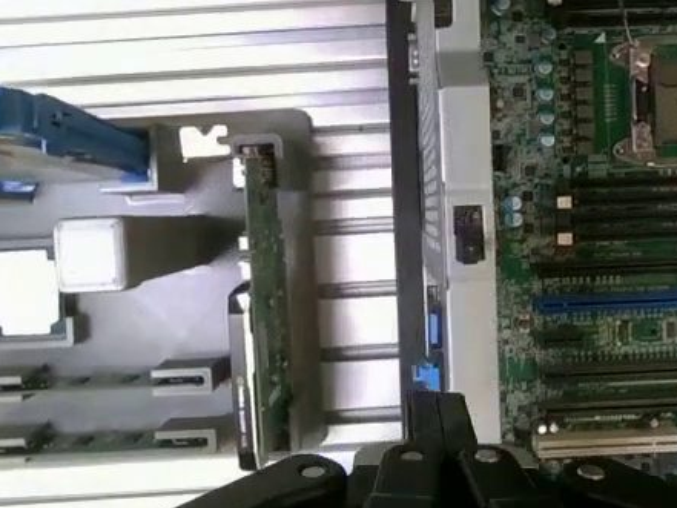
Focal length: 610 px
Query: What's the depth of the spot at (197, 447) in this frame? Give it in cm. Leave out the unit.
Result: 36.3
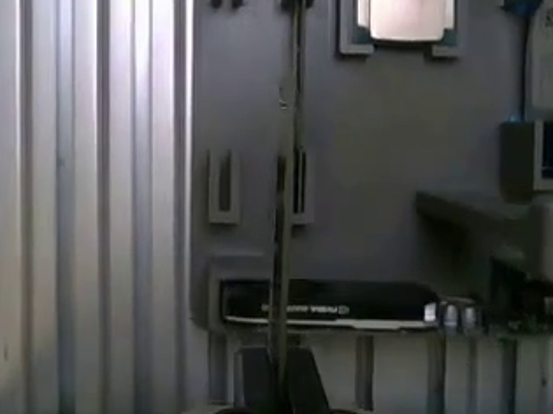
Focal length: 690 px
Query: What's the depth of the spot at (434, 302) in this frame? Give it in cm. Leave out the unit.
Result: 30.4
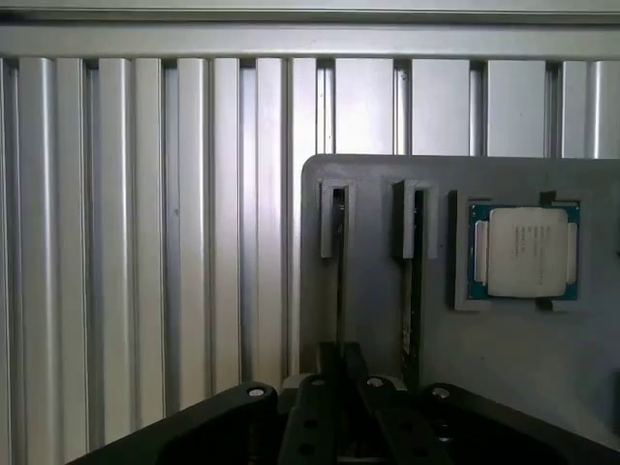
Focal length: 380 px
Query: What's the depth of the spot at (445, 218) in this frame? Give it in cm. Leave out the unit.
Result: 18.6
